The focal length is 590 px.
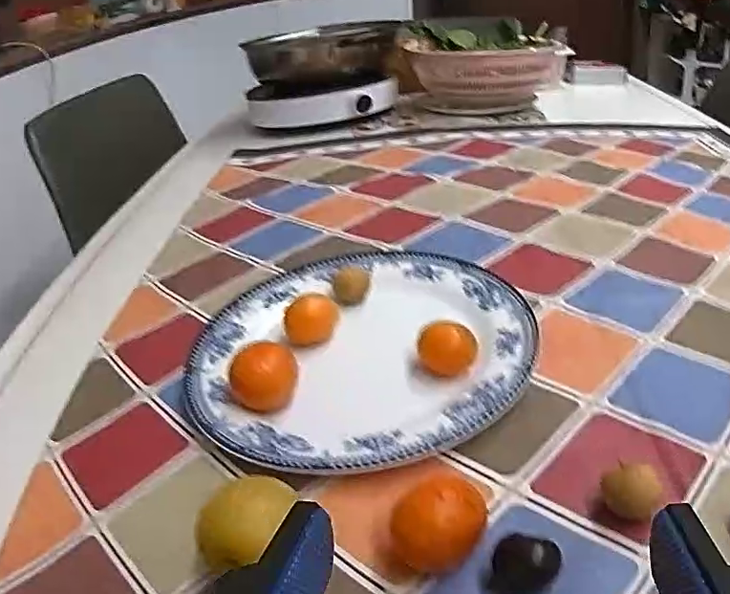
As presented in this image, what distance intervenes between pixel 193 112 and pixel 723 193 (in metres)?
1.864

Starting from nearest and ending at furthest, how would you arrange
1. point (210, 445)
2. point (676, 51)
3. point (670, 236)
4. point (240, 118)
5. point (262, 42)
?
point (210, 445) < point (670, 236) < point (262, 42) < point (240, 118) < point (676, 51)

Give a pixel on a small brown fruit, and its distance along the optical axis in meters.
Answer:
(351, 284), 0.407 meters

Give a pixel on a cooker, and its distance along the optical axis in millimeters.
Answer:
(322,86), 869 millimeters

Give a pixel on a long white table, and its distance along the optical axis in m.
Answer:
(21, 373), 0.415 m

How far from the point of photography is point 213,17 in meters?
1.870

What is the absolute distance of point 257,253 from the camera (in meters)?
0.522

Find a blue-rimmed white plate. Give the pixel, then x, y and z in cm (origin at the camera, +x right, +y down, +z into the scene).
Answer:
[499,397], at (6.9, 5.2, 29.4)

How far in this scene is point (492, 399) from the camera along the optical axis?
0.296m

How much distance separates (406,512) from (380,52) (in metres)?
0.787

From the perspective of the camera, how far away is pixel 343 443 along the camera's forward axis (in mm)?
287

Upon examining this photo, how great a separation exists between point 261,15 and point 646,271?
1.852m

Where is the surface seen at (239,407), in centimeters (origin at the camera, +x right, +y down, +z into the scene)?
(-7.2, 6.0, 32.4)

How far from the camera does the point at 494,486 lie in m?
0.260

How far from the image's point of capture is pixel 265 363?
317 mm

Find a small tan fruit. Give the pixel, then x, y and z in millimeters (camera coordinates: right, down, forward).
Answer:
(633,490), at (112, 81, 220)

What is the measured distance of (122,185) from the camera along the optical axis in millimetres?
943

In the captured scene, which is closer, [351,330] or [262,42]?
[351,330]

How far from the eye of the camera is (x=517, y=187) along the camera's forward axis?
0.580 m

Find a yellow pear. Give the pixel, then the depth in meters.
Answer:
[241, 518], 0.212 meters

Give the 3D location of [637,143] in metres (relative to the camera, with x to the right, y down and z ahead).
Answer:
(0.354, -0.216, 0.709)

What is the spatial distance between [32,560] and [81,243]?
2.217 feet

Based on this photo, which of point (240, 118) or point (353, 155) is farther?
point (240, 118)
